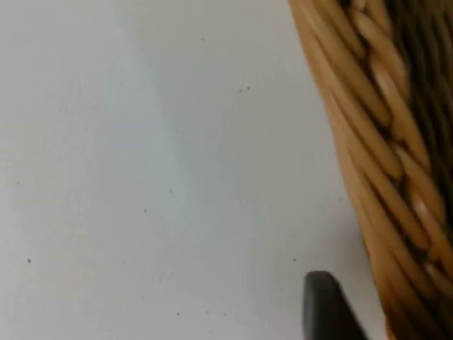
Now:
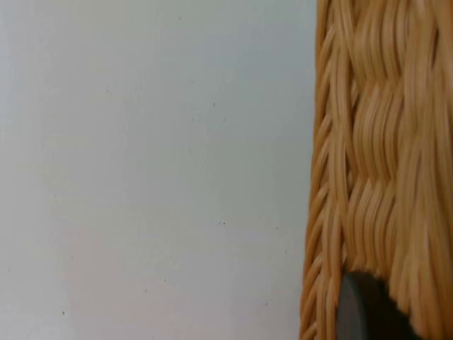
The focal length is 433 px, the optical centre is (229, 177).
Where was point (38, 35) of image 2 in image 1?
out of view
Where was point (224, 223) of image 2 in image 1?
[249, 87]
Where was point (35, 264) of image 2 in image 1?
out of view
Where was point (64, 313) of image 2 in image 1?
[32, 260]
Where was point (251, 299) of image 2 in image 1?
[316, 195]
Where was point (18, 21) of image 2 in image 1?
out of view
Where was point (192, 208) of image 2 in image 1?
[190, 72]
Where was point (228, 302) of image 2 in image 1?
[278, 205]
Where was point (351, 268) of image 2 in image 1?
moved
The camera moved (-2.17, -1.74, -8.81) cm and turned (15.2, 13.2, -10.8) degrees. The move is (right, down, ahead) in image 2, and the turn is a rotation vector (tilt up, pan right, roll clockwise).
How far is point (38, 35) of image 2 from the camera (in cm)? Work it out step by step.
Same point in image 1: out of view, so can't triangulate
Depth ≈ 19.9 cm
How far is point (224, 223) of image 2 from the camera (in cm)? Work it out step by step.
Same point in image 1: (249, 87)
Lens distortion: small
Without the rotation = (249, 87) rotated by (-15.2, -13.2, 10.8) degrees = (155, 198)
Parallax in x = 155 - 224 = -69 px
Pixels from centre = 155 - 229 = -74 px
Depth = (focal length · move right - pixels from centre · move ahead) / parallax = (433 · (-2.17) - (-74) · (-8.81)) / (-69) = (-939.61 - 651.94) / (-69) = -1591.55 / (-69) = 23.1 cm
